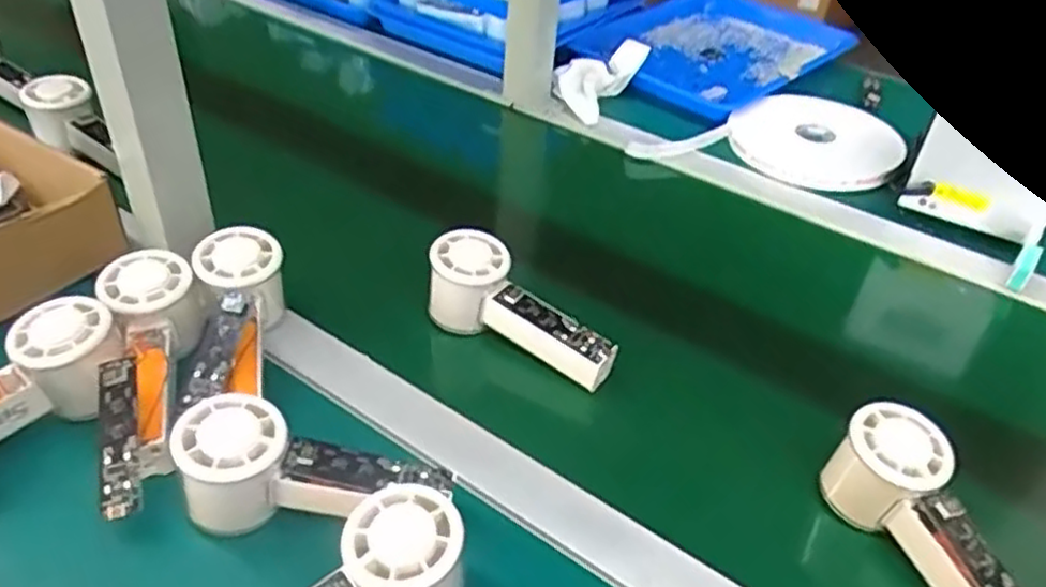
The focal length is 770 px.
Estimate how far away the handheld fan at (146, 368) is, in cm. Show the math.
Edges: (133, 252), (136, 511)
True size ≈ 15.8 cm
Size in the image = √((136 - 133)² + (511 - 252)²) = 259 px
Distance = focal length · true size / size in the image = 770 · 15.8 / 259 = 47.0 cm
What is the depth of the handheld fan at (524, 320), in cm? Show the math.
Edges: (430, 266), (617, 346)
True size ≈ 14.5 cm
Size in the image = √((617 - 430)² + (346 - 266)²) = 203 px
Distance = focal length · true size / size in the image = 770 · 14.5 / 203 = 55.0 cm
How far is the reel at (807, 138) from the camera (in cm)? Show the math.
Edges: (727, 124), (903, 163)
True size ≈ 19.6 cm
Size in the image = √((903 - 727)² + (163 - 124)²) = 180 px
Distance = focal length · true size / size in the image = 770 · 19.6 / 180 = 83.8 cm
